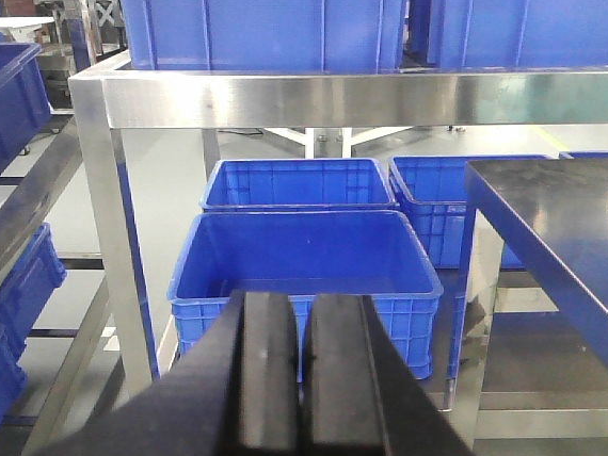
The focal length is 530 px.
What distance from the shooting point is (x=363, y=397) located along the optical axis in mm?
81

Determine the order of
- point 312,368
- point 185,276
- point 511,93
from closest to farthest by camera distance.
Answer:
point 312,368
point 511,93
point 185,276

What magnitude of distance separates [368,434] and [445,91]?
57.1 cm

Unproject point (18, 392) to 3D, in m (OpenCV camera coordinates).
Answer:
(-0.582, 0.336, 1.075)

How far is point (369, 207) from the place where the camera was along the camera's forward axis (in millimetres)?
1103

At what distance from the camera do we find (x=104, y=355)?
1459 mm

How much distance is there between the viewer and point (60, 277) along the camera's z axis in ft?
4.338

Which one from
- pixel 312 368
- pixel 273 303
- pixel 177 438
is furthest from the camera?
pixel 273 303

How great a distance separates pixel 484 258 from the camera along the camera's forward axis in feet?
2.087

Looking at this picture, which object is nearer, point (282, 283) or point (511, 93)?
point (511, 93)

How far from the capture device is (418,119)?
0.607 meters

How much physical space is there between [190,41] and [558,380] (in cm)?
77.0

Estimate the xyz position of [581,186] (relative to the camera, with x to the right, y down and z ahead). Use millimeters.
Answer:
(292, -44, 573)

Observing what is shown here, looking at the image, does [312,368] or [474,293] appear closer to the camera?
[312,368]

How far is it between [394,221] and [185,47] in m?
0.603

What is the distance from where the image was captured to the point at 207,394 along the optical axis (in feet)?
0.247

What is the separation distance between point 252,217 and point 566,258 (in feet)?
2.280

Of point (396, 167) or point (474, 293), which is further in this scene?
point (396, 167)

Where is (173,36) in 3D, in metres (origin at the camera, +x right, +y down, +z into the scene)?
(-0.153, -0.224, 0.611)

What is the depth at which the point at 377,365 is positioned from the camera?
0.088m

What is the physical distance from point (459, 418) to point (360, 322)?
0.731 meters

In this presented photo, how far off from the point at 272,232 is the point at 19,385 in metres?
0.602

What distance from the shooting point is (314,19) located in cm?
60.5
